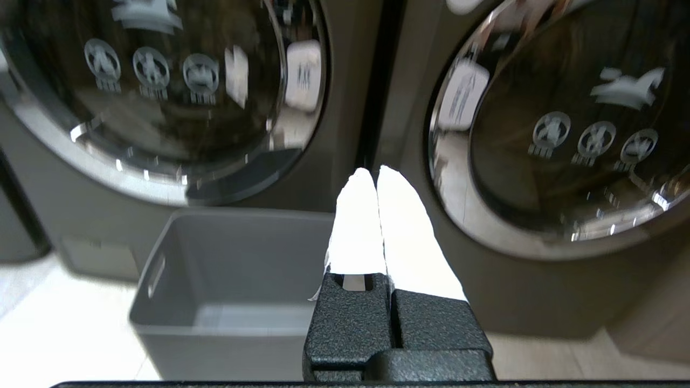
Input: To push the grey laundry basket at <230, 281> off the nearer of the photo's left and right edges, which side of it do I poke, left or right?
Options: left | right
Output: right
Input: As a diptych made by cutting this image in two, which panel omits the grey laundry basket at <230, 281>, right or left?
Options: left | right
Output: right
